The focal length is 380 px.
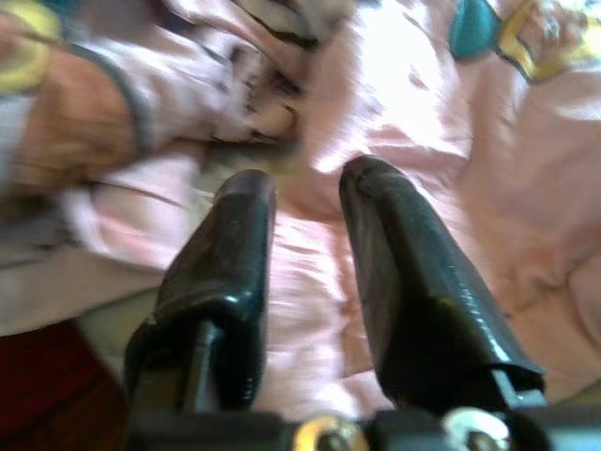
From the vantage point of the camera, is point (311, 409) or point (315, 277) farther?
point (315, 277)

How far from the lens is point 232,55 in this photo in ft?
0.812

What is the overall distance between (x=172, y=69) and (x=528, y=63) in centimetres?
42.7

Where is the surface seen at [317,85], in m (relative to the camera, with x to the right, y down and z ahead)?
(0.016, -0.099, 0.272)

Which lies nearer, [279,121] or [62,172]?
[62,172]

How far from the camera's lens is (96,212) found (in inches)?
8.14

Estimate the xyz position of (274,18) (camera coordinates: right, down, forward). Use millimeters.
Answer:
(-15, -144, 264)

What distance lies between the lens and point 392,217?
67mm

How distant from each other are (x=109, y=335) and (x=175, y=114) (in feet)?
0.489

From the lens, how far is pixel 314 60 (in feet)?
0.917

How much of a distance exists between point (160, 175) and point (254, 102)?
0.084m

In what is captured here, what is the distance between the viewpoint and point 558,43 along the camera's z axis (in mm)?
473

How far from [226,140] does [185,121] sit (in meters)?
0.048

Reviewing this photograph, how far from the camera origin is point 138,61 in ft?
0.689

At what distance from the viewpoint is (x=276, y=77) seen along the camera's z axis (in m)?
0.270

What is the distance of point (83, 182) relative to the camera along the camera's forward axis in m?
0.207

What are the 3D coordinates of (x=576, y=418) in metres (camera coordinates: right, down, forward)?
(0.040, 0.028, 0.053)

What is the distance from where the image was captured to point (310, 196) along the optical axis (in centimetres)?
27.7

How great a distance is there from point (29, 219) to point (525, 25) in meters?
0.603

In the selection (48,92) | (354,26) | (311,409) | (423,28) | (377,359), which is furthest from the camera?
(423,28)

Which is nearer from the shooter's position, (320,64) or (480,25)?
(320,64)

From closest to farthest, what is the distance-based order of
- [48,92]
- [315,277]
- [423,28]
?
[48,92]
[315,277]
[423,28]

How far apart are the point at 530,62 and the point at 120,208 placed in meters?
0.484
